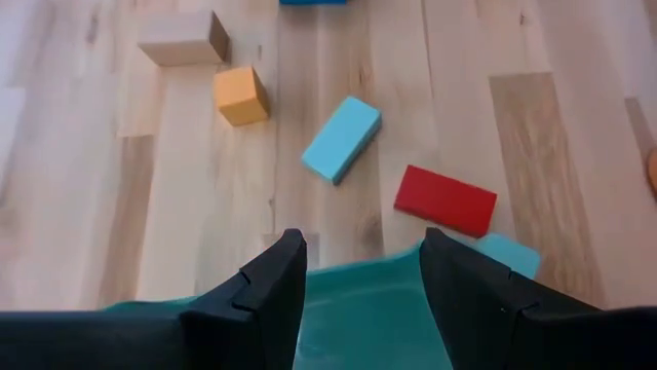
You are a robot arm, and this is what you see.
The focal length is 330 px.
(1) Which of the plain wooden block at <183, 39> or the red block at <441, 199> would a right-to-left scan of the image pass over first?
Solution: The red block
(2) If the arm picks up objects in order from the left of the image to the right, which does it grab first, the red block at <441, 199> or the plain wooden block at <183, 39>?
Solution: The plain wooden block
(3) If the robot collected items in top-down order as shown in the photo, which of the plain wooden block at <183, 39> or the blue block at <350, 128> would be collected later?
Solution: The blue block
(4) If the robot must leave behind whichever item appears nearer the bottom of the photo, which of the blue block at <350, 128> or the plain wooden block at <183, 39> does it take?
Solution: The plain wooden block
